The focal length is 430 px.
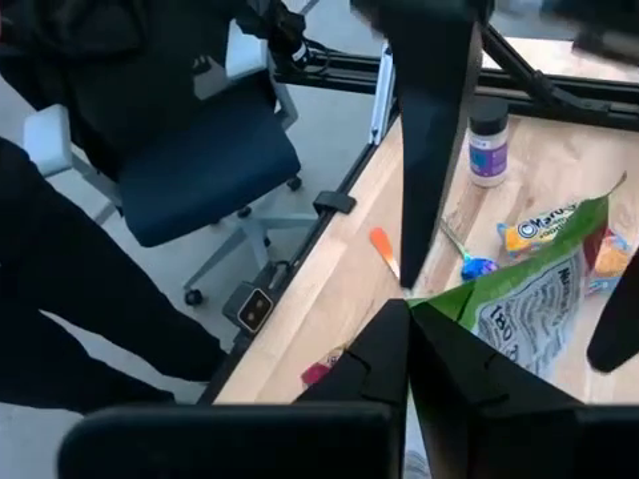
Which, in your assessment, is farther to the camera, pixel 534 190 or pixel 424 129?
pixel 534 190

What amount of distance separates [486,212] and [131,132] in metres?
1.14

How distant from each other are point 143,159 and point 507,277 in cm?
139.9

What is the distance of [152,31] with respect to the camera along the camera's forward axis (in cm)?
119.0

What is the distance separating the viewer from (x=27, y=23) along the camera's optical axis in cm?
102.8

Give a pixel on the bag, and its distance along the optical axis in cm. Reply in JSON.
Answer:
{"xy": [534, 300], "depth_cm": 12.7}

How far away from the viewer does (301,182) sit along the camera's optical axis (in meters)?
1.74

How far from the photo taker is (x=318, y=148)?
183.2 cm

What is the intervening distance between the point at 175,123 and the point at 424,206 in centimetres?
140.4

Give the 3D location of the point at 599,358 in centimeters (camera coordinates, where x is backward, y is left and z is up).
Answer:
(-11.0, -7.7, -3.3)

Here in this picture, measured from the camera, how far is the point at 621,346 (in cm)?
10.6

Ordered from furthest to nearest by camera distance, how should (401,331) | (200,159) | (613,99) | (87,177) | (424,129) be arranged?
(200,159), (87,177), (613,99), (424,129), (401,331)

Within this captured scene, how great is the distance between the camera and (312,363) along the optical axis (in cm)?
48.3

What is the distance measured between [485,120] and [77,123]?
1.15 m

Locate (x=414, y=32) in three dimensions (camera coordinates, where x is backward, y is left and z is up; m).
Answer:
(-0.094, -0.021, 0.046)

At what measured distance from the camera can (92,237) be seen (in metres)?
0.88

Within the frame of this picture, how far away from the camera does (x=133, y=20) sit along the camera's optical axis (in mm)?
1123

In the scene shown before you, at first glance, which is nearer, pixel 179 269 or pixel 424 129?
pixel 424 129
